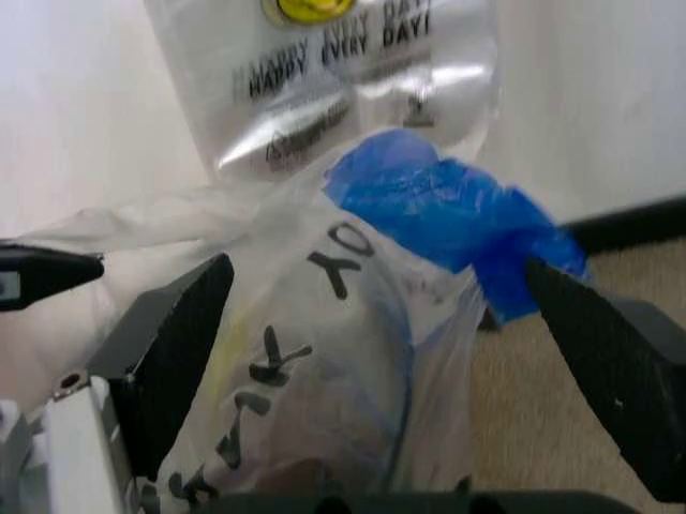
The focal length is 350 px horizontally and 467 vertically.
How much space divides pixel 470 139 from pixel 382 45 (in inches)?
4.55

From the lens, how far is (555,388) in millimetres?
401

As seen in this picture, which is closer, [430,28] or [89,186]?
[430,28]

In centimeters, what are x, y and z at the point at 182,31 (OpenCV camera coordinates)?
(-15.4, -16.8, 34.3)

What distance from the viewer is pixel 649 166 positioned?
16.88 inches

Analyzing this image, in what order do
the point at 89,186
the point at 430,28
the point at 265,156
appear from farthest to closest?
1. the point at 89,186
2. the point at 265,156
3. the point at 430,28

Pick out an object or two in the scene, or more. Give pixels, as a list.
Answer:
- blue handle [456,230]

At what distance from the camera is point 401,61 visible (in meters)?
0.356

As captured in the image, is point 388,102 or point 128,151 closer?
point 388,102

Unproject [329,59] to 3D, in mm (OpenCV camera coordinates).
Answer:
(-10, -169, 394)

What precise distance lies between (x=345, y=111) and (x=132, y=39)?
27.9 centimetres

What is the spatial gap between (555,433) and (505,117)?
27.6 centimetres

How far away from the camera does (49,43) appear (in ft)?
1.477

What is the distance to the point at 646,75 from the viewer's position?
38.5cm

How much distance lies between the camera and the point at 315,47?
1.284 feet

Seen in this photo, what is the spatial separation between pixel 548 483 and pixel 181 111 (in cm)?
54.5

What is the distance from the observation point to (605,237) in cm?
47.2

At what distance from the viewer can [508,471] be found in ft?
1.194
